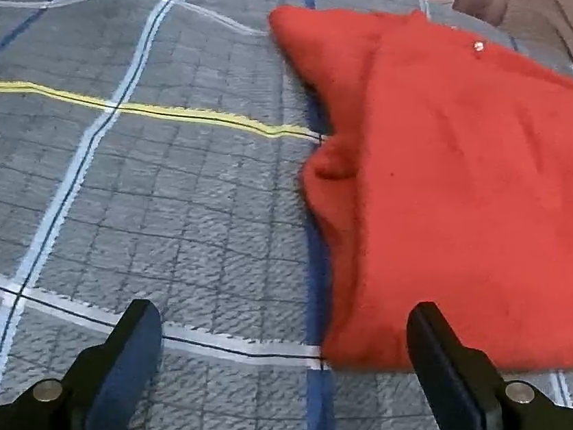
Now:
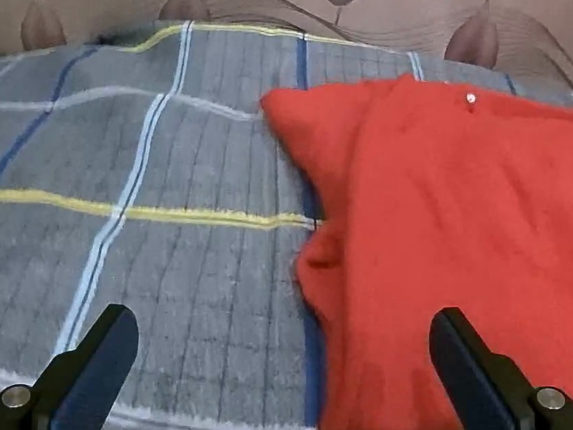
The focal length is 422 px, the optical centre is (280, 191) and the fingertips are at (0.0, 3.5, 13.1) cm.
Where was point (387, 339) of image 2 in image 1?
[399, 260]
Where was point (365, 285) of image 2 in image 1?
[380, 198]
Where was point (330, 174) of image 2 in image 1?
[339, 92]
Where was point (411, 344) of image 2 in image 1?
[424, 270]
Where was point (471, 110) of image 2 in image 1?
[478, 57]
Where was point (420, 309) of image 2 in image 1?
[433, 231]
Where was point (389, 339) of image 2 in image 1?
[402, 260]
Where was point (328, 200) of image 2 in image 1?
[337, 116]
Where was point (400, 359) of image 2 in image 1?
[412, 282]
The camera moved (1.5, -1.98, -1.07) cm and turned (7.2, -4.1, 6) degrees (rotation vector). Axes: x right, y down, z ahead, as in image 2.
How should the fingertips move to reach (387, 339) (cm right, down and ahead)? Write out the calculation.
Match in image 1: (399, 260)
Lens distortion: significant, but it mostly cancels in the depth
Corrected for the turn = (399, 260) rotated by (-7.2, 4.1, -6) degrees = (446, 303)
Parallax in x = 446 − 387 = 59 px
Pixels from centre = 446 − 280 = 166 px
Depth = (focal length × move right − pixels from centre × move ahead) / parallax = (422 × 1.5 − 166 × (-1.07)) / 59 = (633 − (-177.62)) / 59 = 810.62 / 59 = 13.7 cm
Right of the camera ≈ 3.7 cm
Down from the camera ≈ 5.2 cm
Offset = (right, down, depth) − fingertips = (3.7, 5.2, 13.7) − (0.0, 3.5, 13.1) = (3.7, 1.7, 0.6) cm
Would the fingertips close on that exact spot? maybe
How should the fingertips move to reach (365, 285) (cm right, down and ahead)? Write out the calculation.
Match in image 1: (380, 198)
Lens distortion: small
Corrected for the turn = (380, 198) rotated by (-7.2, 4.1, -6) degrees = (417, 240)
Parallax in x = 417 − 365 = 52 px
Pixels from centre = 417 − 280 = 137 px
Depth = (focal length × move right − pixels from centre × move ahead) / parallax = (422 × 1.5 − 137 × (-1.07)) / 52 = (633 − (-146.59)) / 52 = 779.59 / 52 = 15.0 cm
Right of the camera = (x − centre x) × depth / focal length = (365 − 280) × 15.0 / 422 = 3.0 cm
Down from the camera = (y − centre y) × depth / focal length = (285 − 191) × 15.0 / 422 = 3.3 cm
Offset = (right, down, depth) − fingertips = (3.0, 3.3, 15.0) − (0.0, 3.5, 13.1) = (3.0, -0.2, 1.9) cm
Would the fingertips close on that exact spot? no
